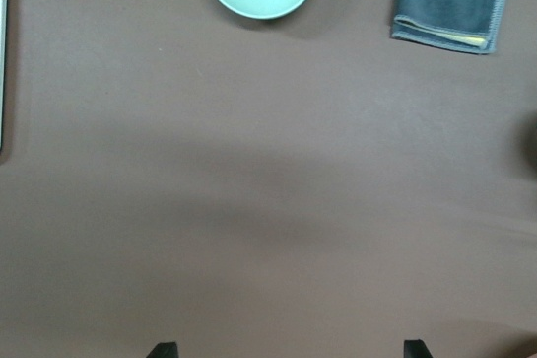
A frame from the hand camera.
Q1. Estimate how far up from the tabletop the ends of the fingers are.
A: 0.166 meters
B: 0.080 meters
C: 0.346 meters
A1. C

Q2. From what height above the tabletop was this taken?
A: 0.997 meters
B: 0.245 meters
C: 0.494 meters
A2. C

